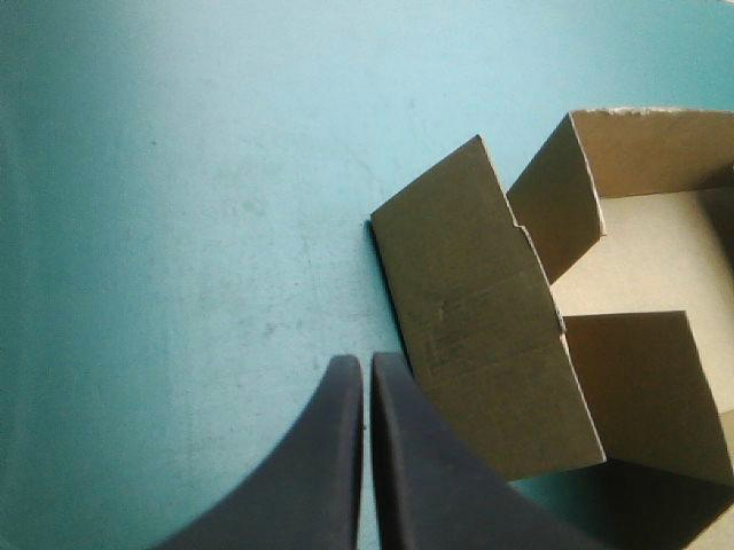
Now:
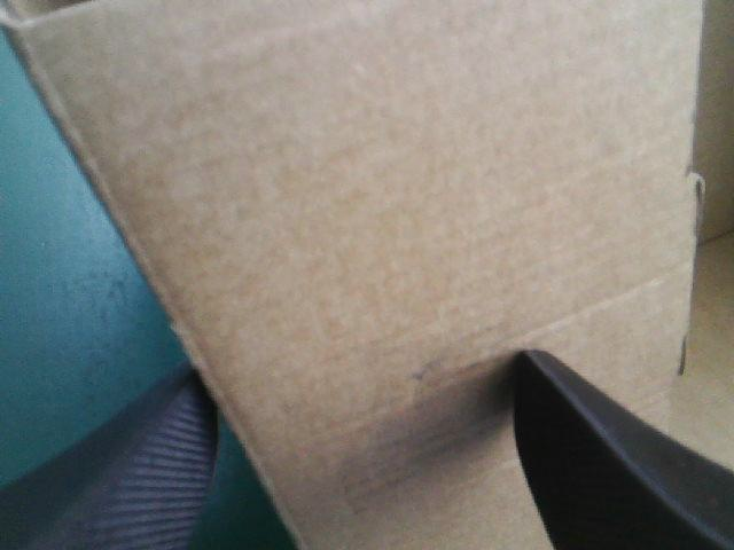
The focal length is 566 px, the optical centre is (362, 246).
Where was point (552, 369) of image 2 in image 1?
on the gripper
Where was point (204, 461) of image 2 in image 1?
on the gripper
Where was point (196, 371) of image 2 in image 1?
on the gripper
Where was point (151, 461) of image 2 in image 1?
on the gripper
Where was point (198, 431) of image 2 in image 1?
on the gripper
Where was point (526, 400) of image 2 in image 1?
on the gripper
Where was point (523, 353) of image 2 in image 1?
on the gripper
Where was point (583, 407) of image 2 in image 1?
on the gripper
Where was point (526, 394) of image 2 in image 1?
on the gripper
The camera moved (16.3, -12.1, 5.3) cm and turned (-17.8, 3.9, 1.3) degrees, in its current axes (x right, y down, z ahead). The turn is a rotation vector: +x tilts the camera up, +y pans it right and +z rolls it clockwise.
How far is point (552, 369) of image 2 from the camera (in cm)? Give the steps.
Same point in image 1: it moves with the camera, so can't triangulate
Depth by eye ≈ 10.6 cm
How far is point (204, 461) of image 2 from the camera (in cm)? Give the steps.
Same point in image 1: it moves with the camera, so can't triangulate
Depth by eye ≈ 11.0 cm
